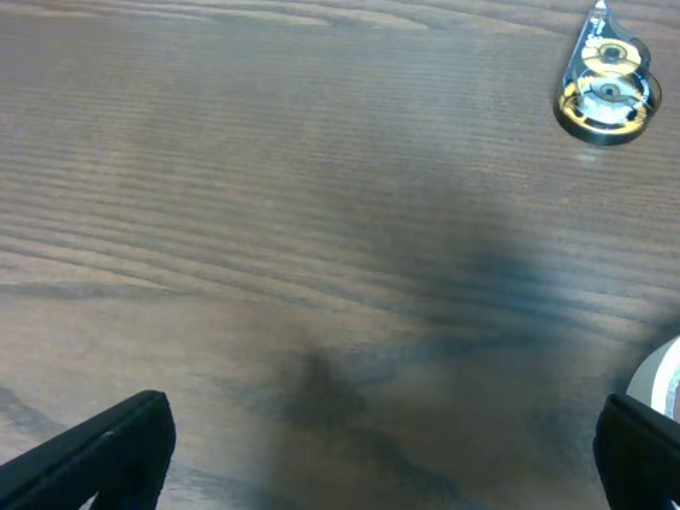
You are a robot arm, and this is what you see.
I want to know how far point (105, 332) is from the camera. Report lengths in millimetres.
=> about 207 millimetres
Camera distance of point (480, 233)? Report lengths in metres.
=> about 0.201 metres
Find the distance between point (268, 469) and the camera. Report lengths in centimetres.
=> about 17.1 centimetres
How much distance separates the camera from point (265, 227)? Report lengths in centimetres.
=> about 21.9 centimetres
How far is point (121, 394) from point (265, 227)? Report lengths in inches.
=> about 3.6 inches
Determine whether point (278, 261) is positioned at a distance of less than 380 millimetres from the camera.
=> yes
